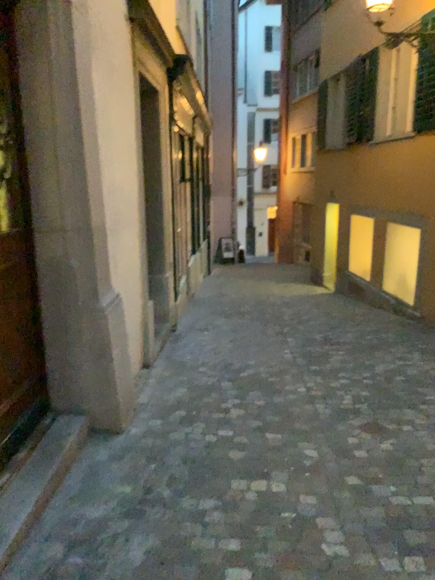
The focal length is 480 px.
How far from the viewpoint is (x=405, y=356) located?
4980 millimetres

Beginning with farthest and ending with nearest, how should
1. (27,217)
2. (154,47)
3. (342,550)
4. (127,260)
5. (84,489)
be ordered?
(154,47) → (127,260) → (27,217) → (84,489) → (342,550)

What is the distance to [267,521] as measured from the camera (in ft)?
7.12

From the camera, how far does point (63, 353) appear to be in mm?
2859

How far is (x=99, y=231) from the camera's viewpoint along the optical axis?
9.49 feet

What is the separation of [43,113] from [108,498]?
6.48 ft

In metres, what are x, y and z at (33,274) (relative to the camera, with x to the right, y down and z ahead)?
(-1.00, -0.05, 2.66)

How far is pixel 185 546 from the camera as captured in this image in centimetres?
198

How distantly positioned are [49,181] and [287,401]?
91.0 inches

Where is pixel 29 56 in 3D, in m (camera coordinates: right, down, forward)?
(-0.96, -1.16, 2.48)

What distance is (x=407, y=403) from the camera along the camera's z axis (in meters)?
3.68

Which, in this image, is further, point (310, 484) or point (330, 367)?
point (330, 367)

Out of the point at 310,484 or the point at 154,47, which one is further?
the point at 154,47

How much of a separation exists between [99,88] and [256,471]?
262 cm

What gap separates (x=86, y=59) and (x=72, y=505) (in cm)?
230

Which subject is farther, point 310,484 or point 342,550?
point 310,484

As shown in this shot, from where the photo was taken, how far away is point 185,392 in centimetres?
381

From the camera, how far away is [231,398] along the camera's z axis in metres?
3.69

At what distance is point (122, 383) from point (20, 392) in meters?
0.68

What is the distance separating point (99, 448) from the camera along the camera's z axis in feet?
9.12

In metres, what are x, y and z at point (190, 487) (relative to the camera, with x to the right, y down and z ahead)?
(-0.13, 1.02, 2.42)

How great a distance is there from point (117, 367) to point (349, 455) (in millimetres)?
1485

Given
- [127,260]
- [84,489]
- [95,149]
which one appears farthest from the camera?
[127,260]
